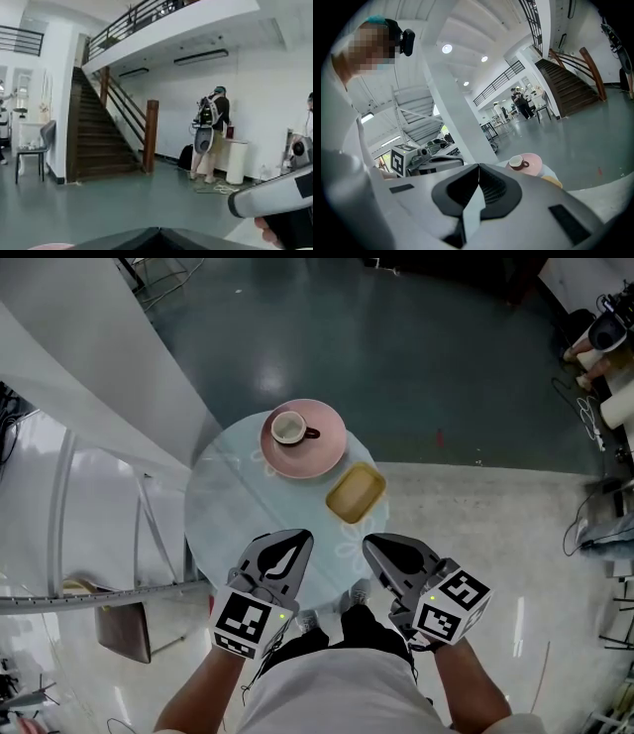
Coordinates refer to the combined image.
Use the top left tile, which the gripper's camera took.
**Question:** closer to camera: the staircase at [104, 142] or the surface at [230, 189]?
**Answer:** Going with the surface at [230, 189].

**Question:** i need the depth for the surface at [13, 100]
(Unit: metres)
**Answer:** Around 4.064 metres.

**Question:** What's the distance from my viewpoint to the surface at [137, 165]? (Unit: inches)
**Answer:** Around 118.6 inches.

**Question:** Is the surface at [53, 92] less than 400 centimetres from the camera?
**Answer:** yes

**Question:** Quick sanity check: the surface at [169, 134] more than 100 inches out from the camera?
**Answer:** yes

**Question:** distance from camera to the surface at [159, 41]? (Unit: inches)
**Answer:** Close to 115.1 inches.

